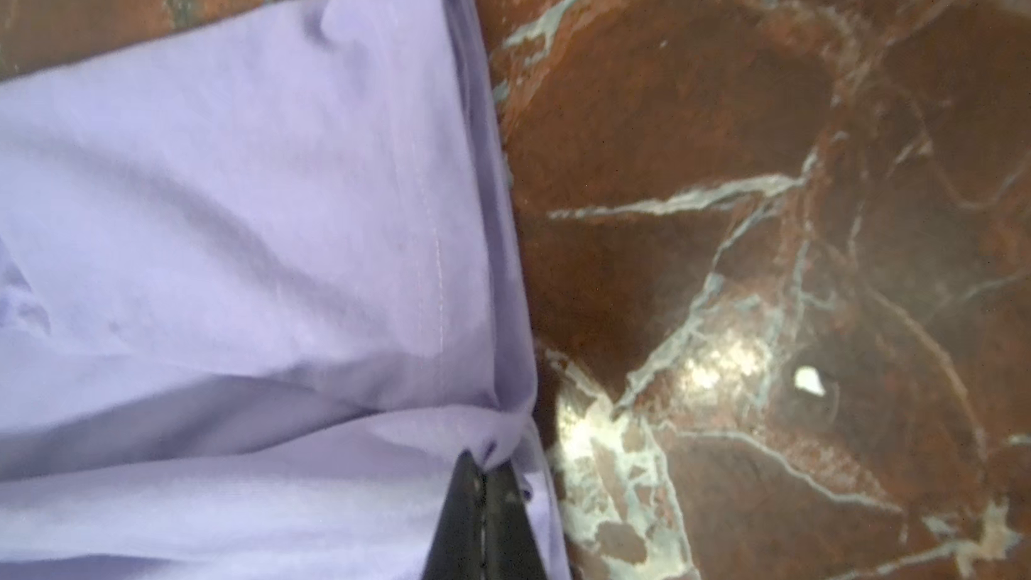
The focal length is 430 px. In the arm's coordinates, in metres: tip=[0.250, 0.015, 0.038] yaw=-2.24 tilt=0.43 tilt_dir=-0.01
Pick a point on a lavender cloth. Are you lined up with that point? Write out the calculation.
Lavender cloth: at (210, 333)
Going straight down, the gripper lands at: (497, 409)
Error right in the image ~ -0.091 m
Error up in the image ~ 0.015 m
Image right, in the arm's axes = (cos(yaw), sin(yaw)) = (cos(-2.24), sin(-2.24)) = (-0.620, -0.784)
Image up, in the arm's axes = (-sin(yaw), cos(yaw)) = (0.784, -0.620)
Move = error right * image right + error up * image up = -0.091 * (-0.620, -0.784) + 0.015 * (0.784, -0.620) = (0.068, 0.062) m
Goal = tip + move = (0.250, 0.015) + (0.068, 0.062) = (0.318, 0.077) m
Distance to move = sqrt(0.068**2 + 0.062**2) = 0.092 m
Lined up (within 0.02 m)? 0.092 >= 0.02, so no
